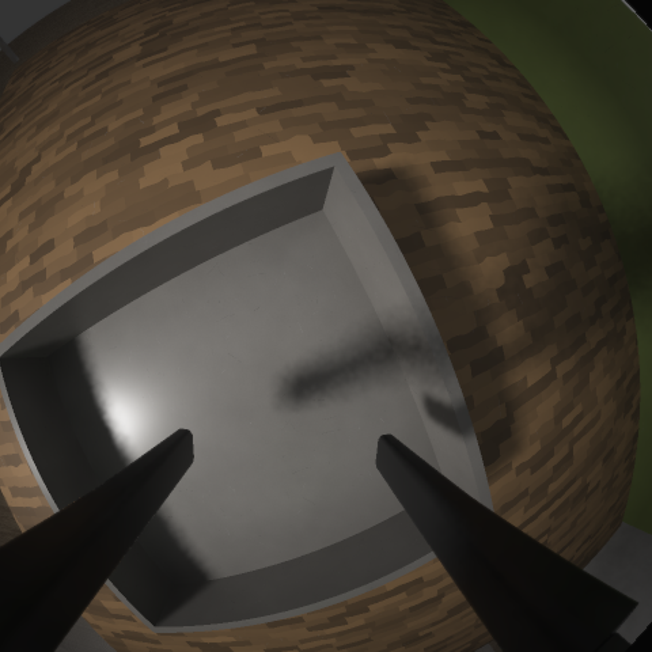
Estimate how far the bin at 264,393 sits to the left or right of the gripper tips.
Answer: left by 0.5 inches
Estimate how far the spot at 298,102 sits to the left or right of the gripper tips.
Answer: right by 0.3 inches
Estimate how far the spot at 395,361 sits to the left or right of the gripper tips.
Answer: right by 2.7 inches
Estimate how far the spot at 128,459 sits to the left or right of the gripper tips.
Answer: left by 4.3 inches
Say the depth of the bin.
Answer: 6.5 inches
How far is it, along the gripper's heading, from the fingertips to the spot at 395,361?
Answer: 1.9 inches
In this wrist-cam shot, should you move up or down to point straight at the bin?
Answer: up
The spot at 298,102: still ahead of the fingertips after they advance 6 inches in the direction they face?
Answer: no
